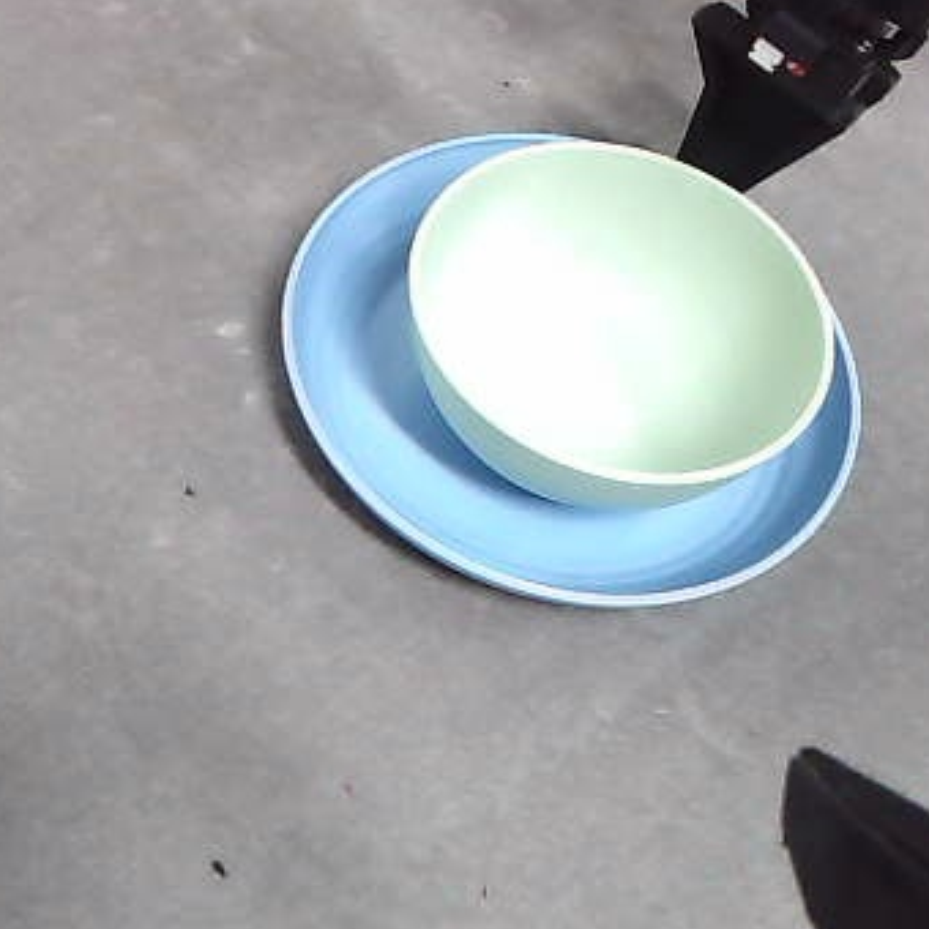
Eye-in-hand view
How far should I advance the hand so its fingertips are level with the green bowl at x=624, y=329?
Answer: Approximately 13.5 inches.
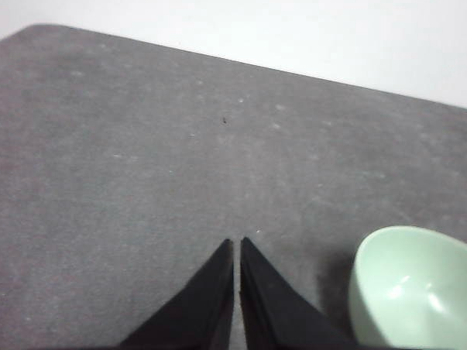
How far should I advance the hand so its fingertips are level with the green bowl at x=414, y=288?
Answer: Approximately 5.1 inches.
